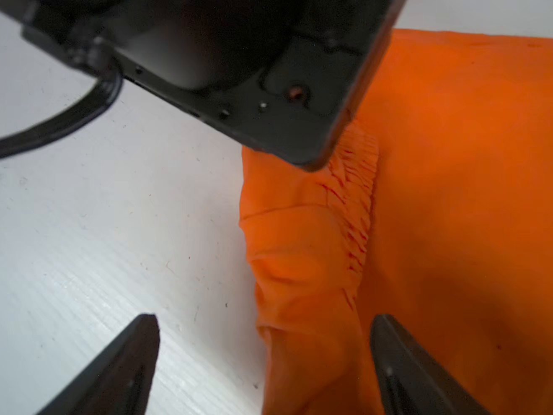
Query: how far left-right is the orange shorts near (512, 180) relative to the hand
Measure in centimeters. Just the number. Count left as positive.
Result: -16.4
Query: What forward distance along the tool axis separates the fingertips from the orange shorts near (512, 180)? Measure in centimeters. Just the number.
Result: 10.2
